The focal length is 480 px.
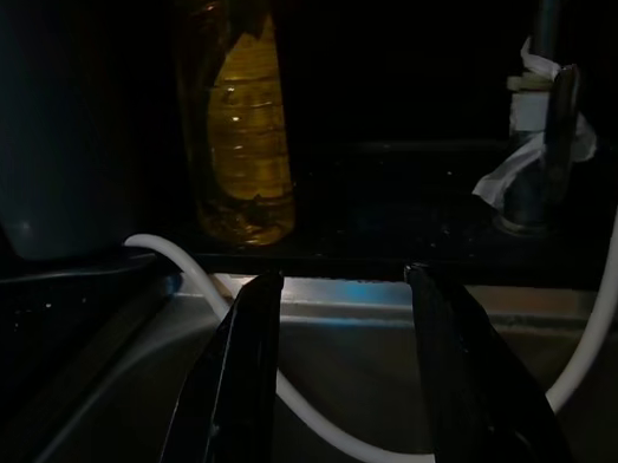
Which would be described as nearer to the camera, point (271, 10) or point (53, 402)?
point (53, 402)

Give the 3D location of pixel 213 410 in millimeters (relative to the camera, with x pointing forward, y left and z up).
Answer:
(68, 13, -25)

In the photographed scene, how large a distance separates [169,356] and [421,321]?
25.3 centimetres

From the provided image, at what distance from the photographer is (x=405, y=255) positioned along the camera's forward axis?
0.332 metres

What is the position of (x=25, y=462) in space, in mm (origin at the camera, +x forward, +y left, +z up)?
(234, 136, -111)

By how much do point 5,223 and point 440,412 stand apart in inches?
14.45

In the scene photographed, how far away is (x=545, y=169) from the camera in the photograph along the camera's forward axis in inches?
10.33

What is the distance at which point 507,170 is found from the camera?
28.0cm

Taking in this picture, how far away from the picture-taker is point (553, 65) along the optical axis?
11.00 inches

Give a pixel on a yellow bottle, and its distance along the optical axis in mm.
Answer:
(240, 135), 344 mm

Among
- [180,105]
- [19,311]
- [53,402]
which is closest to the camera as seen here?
[53,402]

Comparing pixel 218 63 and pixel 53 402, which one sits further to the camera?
pixel 218 63

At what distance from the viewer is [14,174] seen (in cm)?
32.3

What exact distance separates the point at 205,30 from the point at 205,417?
299mm

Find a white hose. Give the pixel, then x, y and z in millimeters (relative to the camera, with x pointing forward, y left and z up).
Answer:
[318,424], at (308, -6, -121)

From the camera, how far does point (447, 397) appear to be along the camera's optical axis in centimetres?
8.1

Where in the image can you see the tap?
[542, 90]

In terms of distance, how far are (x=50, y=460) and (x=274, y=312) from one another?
0.223 metres

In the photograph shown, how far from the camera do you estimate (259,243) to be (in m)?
0.363

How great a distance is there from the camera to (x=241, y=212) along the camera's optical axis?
365 mm
